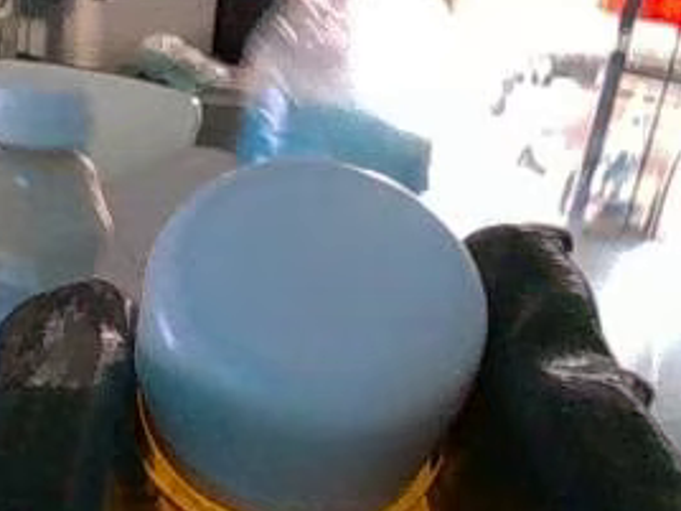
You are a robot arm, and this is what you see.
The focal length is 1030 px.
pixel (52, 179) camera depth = 323 mm
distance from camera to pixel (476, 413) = 84 mm
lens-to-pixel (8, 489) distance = 63 mm
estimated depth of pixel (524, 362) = 79 mm
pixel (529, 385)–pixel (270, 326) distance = 19 mm
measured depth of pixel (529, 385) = 77 mm
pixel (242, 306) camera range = 78 mm
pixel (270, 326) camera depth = 77 mm
